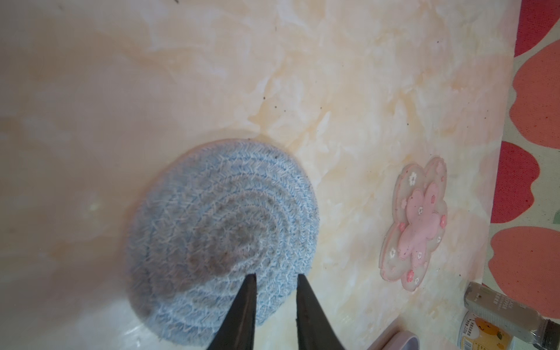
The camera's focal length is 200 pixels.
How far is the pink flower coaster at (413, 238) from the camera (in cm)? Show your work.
True size: about 14.2 cm
Opposite edges: (403, 286), (430, 160)
Apparent size = sqrt((430 - 403)^2 + (286 - 160)^2) = 129 px
Depth = focal length * true size / apparent size = 200 * 14.2 / 129 = 22.0 cm
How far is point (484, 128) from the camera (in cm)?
31.8
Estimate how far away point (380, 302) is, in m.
0.207
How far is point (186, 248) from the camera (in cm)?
9.7
